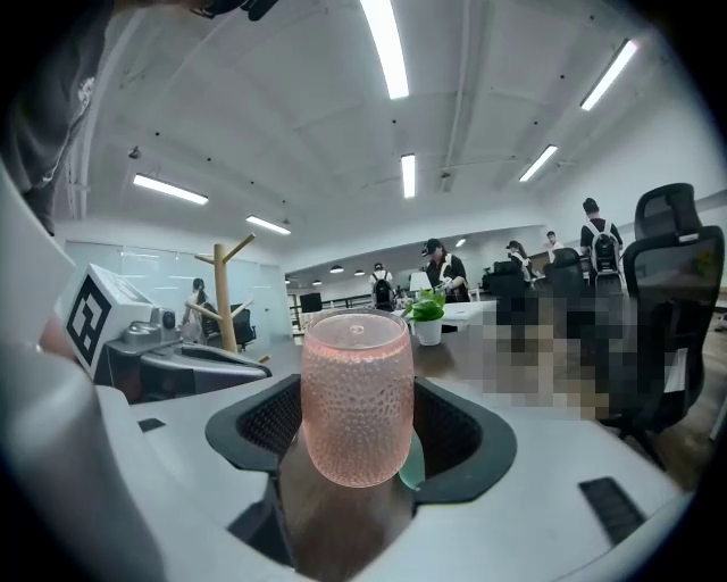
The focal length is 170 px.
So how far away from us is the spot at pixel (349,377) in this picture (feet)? Approx. 0.2 ft.
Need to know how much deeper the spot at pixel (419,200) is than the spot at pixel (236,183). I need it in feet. Approx. 4.5 ft.
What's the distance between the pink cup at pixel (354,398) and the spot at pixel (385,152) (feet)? Approx. 12.9 ft.
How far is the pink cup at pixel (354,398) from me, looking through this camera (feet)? Approx. 0.2 ft.
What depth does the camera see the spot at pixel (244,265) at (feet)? Approx. 12.8 ft.
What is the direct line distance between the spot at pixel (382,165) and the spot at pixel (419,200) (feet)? Approx. 4.9 ft.
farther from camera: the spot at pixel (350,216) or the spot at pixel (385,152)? The spot at pixel (350,216).
